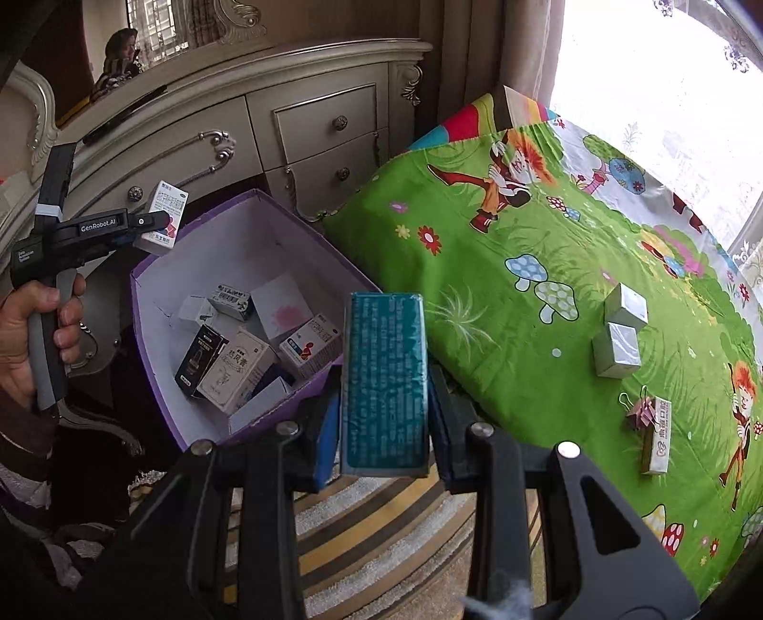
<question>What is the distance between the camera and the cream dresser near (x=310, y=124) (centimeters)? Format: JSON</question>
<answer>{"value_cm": 42}</answer>
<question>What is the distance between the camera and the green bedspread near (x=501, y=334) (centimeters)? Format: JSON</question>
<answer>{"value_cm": 25}</answer>
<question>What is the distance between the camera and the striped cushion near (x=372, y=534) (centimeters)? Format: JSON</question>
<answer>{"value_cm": 12}</answer>
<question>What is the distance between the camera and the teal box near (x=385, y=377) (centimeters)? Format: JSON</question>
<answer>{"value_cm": 10}</answer>
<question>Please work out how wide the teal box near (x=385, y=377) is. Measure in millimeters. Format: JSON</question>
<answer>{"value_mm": 29}</answer>
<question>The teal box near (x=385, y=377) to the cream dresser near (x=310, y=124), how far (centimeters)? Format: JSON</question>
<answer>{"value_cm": 47}</answer>
